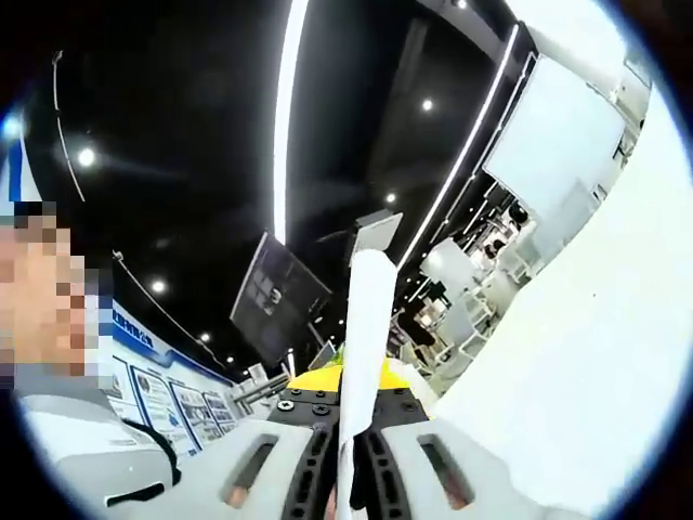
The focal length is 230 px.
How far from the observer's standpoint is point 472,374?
0.628 m

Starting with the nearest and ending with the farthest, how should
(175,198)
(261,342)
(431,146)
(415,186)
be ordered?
(261,342) < (175,198) < (431,146) < (415,186)

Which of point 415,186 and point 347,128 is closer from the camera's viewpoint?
point 347,128

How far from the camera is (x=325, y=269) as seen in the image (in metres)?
4.188

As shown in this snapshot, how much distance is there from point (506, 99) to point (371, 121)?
3.810 metres

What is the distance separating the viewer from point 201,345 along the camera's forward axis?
138.77 inches

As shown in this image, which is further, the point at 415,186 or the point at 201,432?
the point at 415,186

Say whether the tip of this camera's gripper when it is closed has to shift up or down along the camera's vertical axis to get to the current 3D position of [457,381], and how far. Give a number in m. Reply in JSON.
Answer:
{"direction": "down", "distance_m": 0.379}

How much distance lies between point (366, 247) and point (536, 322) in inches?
128.69

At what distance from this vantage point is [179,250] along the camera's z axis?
217.0 centimetres

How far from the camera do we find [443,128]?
3.034 meters

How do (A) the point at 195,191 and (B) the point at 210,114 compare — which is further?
(A) the point at 195,191

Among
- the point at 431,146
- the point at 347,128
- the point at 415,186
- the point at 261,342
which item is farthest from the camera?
the point at 415,186

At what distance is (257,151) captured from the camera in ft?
6.435

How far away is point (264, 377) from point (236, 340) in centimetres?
101.7

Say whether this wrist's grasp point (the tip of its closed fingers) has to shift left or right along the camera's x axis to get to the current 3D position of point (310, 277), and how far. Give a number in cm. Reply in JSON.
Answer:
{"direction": "left", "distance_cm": 15.1}

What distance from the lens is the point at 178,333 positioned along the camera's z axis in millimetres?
2952

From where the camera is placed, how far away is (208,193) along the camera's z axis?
196.9 centimetres

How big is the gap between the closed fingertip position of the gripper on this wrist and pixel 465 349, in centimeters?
237.1

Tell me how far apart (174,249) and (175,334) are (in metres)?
1.853

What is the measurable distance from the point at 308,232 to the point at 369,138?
1.584 metres

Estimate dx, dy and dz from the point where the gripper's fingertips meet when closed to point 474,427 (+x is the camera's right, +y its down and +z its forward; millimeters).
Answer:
(258, 293, 203)

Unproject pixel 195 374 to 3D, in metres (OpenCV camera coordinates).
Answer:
(-2.618, 1.914, 2.918)

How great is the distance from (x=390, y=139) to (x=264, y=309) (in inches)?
108.87

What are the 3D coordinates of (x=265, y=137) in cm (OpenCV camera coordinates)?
(-81.1, -125.1, 190.2)

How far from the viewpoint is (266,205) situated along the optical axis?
8.273ft

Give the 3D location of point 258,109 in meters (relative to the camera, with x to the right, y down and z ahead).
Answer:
(-0.830, -1.424, 1.642)
